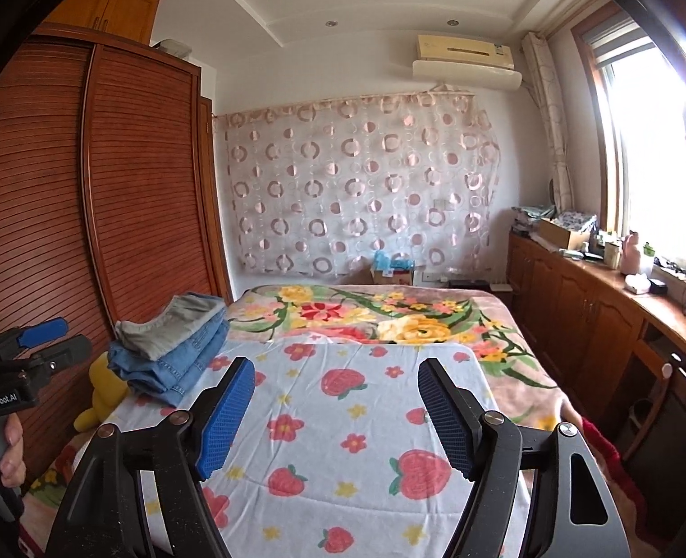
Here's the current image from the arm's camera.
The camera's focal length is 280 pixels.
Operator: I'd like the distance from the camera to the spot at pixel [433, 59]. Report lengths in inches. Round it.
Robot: Somewhere near 61 inches.
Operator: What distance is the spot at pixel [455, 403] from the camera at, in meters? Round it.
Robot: Around 0.08 meters.
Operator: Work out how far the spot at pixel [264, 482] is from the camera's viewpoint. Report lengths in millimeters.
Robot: Estimated at 291 millimeters.
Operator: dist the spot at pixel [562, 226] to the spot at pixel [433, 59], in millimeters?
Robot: Straight line: 1467 millimeters.
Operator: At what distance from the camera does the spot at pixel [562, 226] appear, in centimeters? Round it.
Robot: Somewhere near 145 centimeters.
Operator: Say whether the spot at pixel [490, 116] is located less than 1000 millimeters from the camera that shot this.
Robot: no
